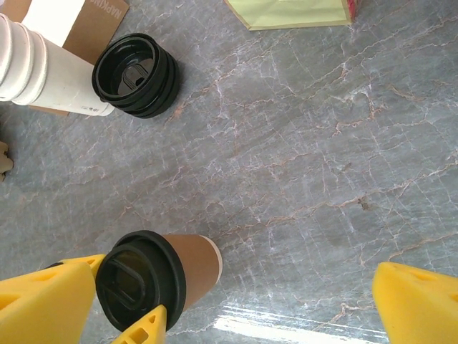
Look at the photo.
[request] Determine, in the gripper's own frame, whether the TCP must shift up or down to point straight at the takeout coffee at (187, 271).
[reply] Down
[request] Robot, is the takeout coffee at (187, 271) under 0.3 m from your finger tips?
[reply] Yes
